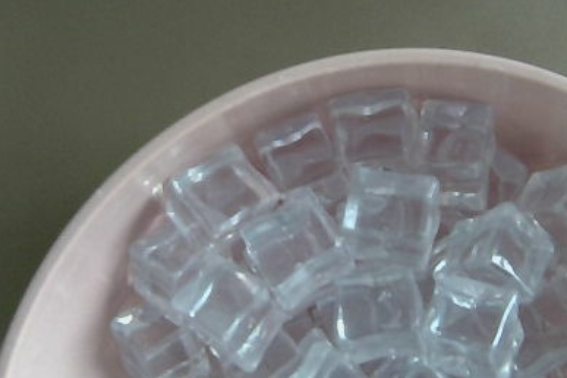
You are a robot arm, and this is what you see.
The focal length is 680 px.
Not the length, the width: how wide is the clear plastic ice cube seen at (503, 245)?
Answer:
2.9 centimeters
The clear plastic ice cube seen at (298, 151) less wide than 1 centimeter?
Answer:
nope
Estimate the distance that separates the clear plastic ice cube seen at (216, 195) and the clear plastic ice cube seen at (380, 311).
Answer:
5.8 centimeters
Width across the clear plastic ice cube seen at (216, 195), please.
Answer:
2.7 centimeters
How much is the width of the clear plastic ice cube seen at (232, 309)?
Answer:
3.0 centimeters
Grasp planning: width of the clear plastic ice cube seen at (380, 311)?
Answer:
2.5 centimeters
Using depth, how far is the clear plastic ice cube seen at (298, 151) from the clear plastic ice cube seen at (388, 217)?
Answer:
3.2 centimeters
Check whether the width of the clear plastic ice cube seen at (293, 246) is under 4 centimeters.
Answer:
yep
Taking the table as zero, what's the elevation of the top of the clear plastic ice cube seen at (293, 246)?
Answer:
6.2 centimeters
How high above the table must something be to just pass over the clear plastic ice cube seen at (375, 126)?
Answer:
7.1 centimeters
